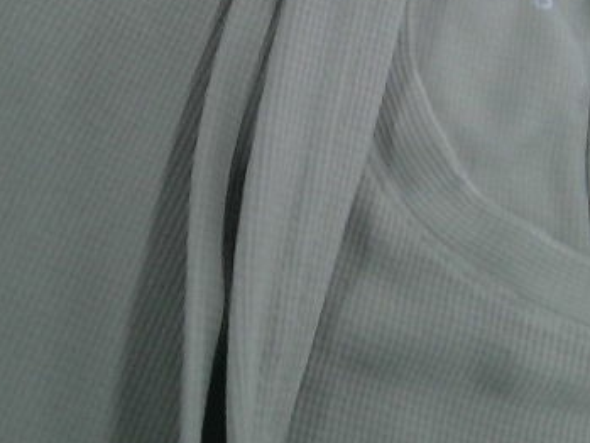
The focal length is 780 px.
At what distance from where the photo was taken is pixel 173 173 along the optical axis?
0.193 m

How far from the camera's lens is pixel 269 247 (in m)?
0.194

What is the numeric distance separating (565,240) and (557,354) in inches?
1.13

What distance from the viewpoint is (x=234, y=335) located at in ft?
0.616

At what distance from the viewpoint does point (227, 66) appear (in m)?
0.195

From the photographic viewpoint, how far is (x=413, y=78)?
204 millimetres

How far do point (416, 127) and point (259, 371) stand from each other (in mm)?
73

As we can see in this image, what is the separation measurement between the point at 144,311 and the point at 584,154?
0.400 feet

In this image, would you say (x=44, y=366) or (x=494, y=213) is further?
(x=494, y=213)

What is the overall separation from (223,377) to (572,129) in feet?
0.369

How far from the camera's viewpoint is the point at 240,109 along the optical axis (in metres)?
0.195

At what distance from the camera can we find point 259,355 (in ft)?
0.621

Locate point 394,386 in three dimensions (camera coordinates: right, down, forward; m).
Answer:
(0.024, 0.040, 0.195)

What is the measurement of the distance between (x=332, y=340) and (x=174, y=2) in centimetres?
9.4

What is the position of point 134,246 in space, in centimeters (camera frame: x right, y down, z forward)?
(-3.9, 0.6, 18.9)

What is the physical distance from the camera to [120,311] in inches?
7.33

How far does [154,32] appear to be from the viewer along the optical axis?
0.639 ft

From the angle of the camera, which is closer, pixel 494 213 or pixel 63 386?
pixel 63 386

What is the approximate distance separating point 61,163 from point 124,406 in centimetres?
6.0

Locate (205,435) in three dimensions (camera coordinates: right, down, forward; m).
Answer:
(-0.021, 0.049, 0.185)
